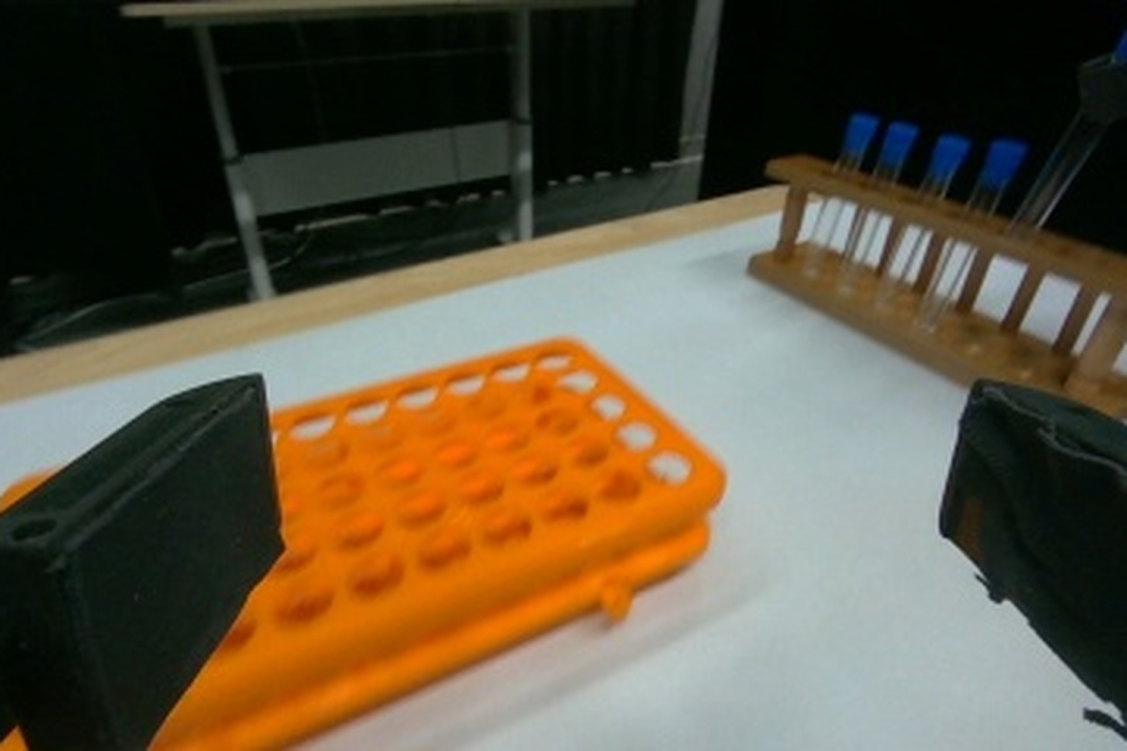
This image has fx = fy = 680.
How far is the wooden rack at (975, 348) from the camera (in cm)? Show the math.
True span ≈ 21.3 cm
Edges: (781, 237), (1122, 343)
Apparent span = √((1122 − 781)² + (343 − 237)²) = 357 px
Depth = focal length × true span ÷ apparent span = 680 × 21.3 ÷ 357 = 40.6 cm
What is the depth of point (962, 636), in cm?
25.2
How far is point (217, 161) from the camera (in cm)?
195.7
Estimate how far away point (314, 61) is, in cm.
178.0
